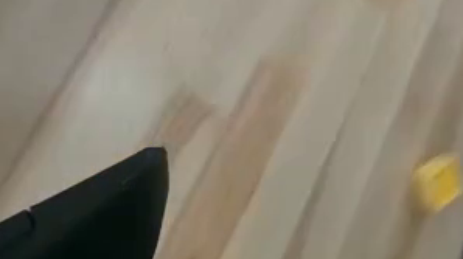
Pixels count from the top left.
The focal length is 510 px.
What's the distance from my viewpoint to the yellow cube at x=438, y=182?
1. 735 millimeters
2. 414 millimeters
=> 2
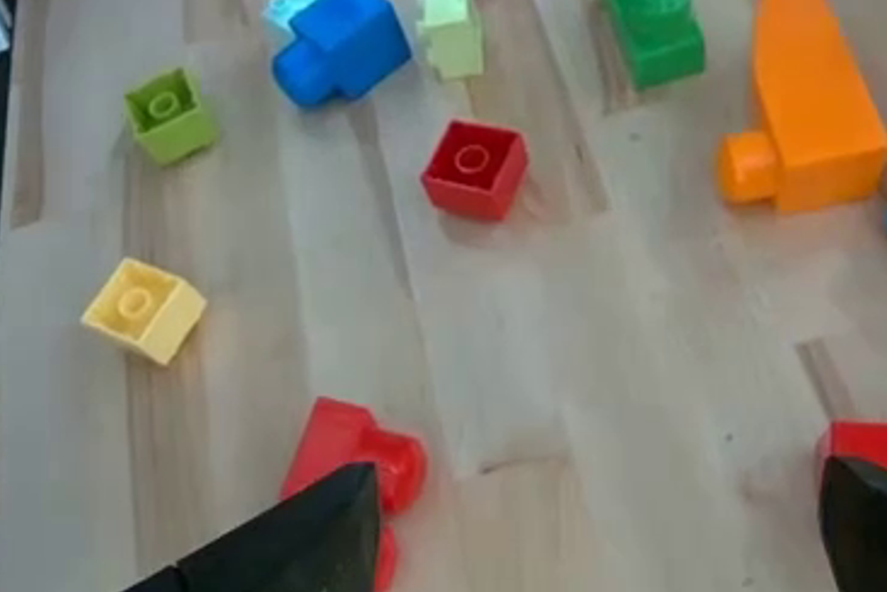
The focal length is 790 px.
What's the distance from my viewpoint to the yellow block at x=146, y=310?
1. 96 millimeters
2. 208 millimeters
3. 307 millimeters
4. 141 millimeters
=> 3
